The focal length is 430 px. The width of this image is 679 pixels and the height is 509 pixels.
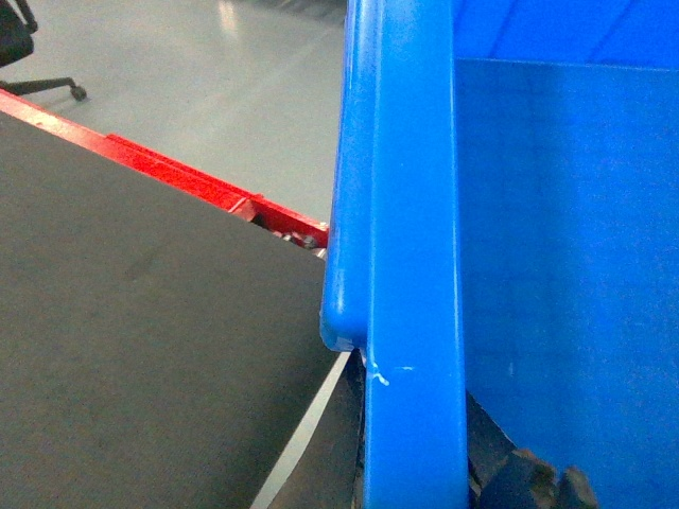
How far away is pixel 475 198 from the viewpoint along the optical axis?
24.8 cm

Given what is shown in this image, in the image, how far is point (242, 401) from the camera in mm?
348

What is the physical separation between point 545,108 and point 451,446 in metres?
0.259

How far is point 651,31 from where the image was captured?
24.7cm

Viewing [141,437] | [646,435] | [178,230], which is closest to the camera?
[646,435]

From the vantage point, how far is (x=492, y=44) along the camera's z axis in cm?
26.0

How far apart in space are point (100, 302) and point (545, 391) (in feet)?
1.257

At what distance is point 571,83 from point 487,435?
10.85 inches

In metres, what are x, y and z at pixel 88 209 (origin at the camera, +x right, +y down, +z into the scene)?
(-0.293, -0.062, 0.479)

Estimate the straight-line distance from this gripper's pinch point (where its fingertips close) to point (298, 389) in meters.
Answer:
0.274

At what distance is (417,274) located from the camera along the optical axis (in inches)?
2.72

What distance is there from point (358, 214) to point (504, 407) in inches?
7.11

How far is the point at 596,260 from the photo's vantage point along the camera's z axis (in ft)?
0.785

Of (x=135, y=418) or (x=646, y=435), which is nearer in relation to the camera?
(x=646, y=435)

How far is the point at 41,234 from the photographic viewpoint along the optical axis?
17.98 inches

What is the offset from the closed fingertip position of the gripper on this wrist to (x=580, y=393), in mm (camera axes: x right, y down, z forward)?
(110, 44, 119)

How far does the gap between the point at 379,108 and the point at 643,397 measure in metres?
0.226

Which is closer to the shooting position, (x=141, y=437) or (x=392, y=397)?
(x=392, y=397)

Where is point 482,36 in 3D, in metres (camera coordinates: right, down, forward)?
(0.079, -0.137, 0.254)

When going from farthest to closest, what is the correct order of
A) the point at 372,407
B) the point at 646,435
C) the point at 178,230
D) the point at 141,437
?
the point at 178,230 > the point at 141,437 > the point at 646,435 > the point at 372,407

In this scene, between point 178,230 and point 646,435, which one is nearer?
point 646,435

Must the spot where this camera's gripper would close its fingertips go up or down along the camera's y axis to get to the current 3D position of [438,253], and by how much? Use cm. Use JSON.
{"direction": "up", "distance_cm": 2.4}

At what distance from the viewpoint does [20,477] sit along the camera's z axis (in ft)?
0.999

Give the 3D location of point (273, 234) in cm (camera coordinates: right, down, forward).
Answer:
(-8.1, -3.2, 45.5)

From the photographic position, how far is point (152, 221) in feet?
1.531

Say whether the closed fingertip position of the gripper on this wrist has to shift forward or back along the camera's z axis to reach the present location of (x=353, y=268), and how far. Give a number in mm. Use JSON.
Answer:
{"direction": "back", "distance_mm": 28}

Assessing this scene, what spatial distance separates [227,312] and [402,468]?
0.354m
